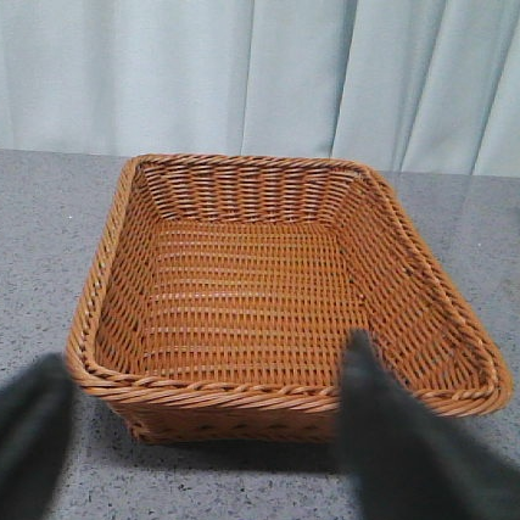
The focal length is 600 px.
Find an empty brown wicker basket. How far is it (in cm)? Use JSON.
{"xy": [122, 250], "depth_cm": 44.1}
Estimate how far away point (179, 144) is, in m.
0.761
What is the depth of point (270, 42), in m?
0.685
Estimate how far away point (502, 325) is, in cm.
48.4
